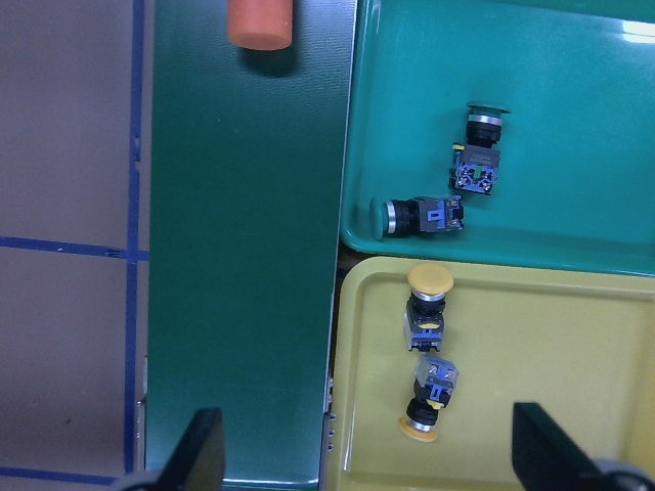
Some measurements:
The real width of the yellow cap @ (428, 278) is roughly 37 mm.
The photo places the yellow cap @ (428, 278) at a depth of 400 mm.
